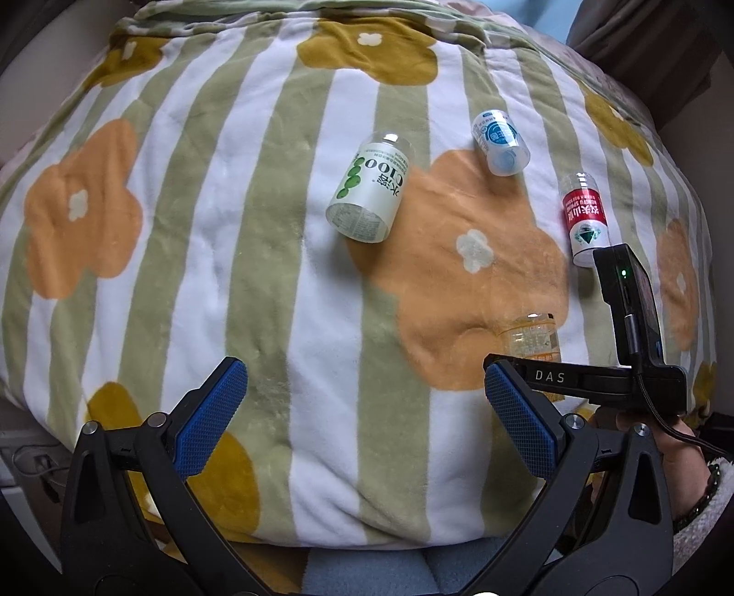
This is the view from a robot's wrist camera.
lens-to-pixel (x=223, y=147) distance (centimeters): 30.2
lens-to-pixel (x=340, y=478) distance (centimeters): 21.3
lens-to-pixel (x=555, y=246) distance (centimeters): 30.4
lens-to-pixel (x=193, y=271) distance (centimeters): 26.7
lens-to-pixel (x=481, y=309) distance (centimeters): 28.1
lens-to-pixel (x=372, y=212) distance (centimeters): 23.1
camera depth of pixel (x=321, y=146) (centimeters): 31.4
